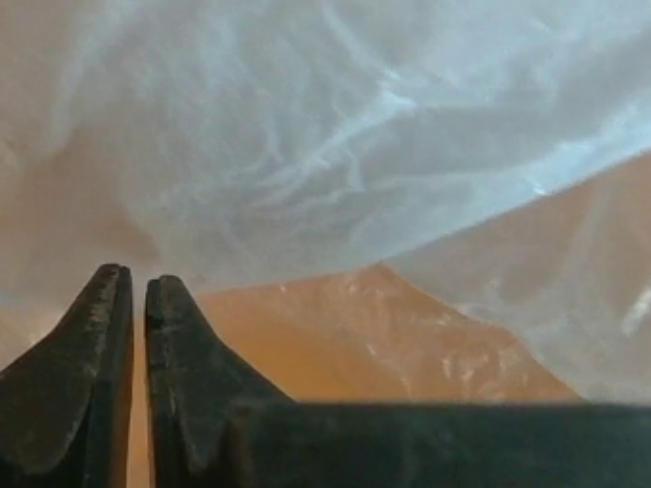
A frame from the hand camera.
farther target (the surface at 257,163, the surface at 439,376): The surface at 439,376
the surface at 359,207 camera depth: 10.2 centimeters
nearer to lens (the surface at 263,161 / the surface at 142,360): The surface at 263,161
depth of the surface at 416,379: 16.5 centimeters
